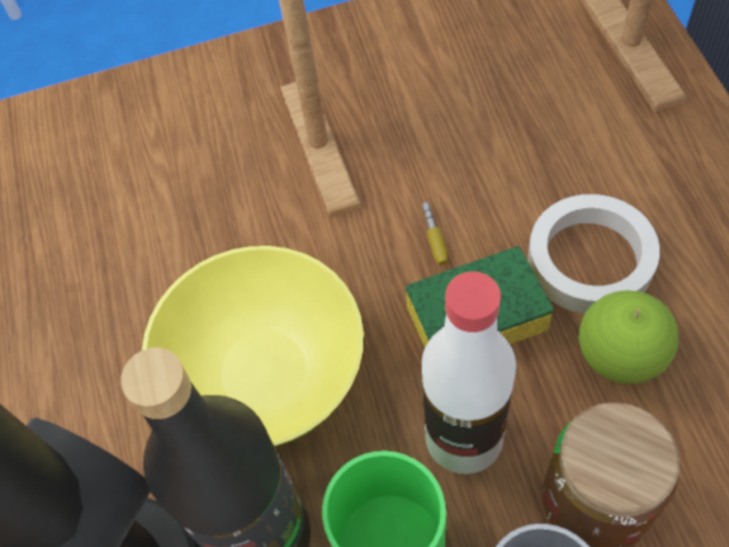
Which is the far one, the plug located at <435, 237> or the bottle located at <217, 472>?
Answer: the plug
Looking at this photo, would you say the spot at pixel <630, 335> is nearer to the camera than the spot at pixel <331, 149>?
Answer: yes
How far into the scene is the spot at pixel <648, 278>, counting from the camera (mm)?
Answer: 741 millimetres
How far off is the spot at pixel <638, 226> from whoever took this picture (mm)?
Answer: 766 millimetres
